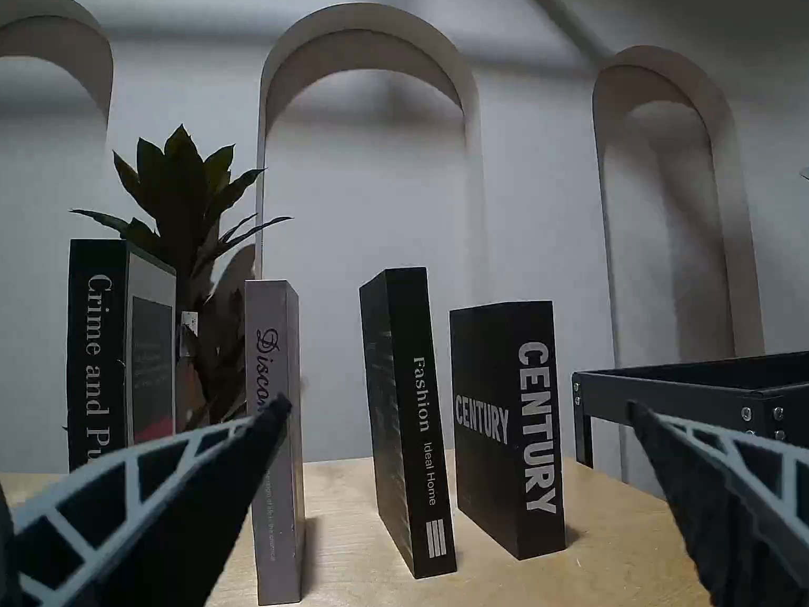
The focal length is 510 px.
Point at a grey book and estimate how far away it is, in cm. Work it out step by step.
Position in the image: (271, 299)
Edges: (270, 280), (279, 603)
Apparent size = √((279 − 270)² + (603 − 280)²) = 323 px
Physical size ≈ 23.8 cm
Depth = focal length × physical size ÷ apparent size = 510 × 23.8 ÷ 323 = 37.6 cm
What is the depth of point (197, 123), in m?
1.612
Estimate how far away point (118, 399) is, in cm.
33.0
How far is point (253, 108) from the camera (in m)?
1.677
